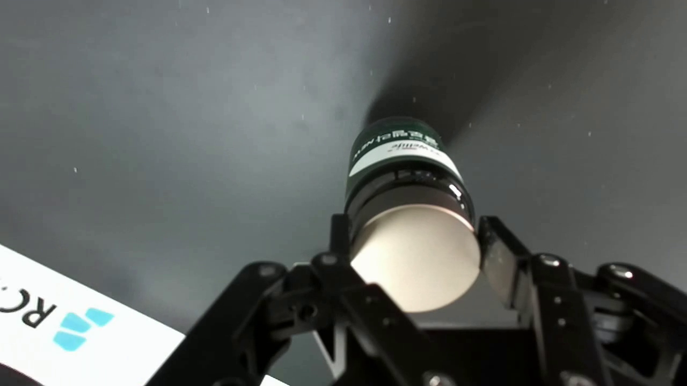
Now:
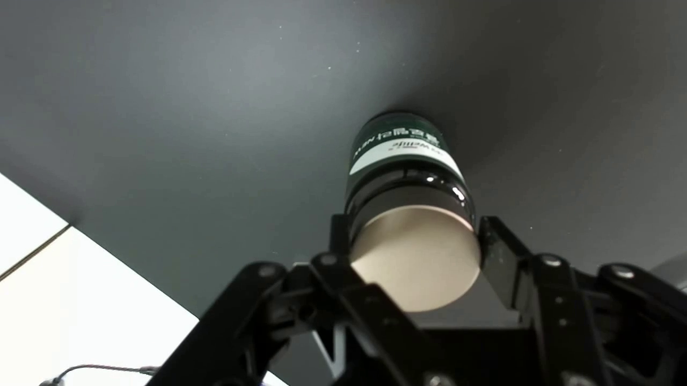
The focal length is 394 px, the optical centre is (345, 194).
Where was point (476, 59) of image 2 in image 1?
[508, 196]
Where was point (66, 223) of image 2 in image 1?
hidden
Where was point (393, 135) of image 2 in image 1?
moved
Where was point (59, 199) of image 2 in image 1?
hidden
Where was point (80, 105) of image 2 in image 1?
[219, 270]
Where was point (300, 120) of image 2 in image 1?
hidden
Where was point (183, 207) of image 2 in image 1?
hidden
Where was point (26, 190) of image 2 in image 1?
[181, 330]
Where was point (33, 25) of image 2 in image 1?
[184, 228]
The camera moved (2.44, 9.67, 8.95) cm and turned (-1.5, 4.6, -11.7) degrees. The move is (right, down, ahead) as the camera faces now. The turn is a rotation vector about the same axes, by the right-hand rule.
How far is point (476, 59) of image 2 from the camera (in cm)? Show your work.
Match in image 1: (508, 196)
Lens distortion: small
Corrected for the turn = (508, 196) rotated by (1.5, -4.6, 11.7) degrees = (470, 215)
Parallax in y = 215 − 59 = 156 px
Pixels from centre = 215 − 194 = 21 px
Depth = (focal length × move down − pixels from centre × move ahead) / parallax = (394 × 9.67 − 21 × 8.95) / 156 = (3809.98 − 187.95) / 156 = 3622.03 / 156 = 23.2 cm
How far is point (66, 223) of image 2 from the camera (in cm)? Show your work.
Match in image 1: hidden, so can't triangulate
Estimated depth ≈ 32.6 cm
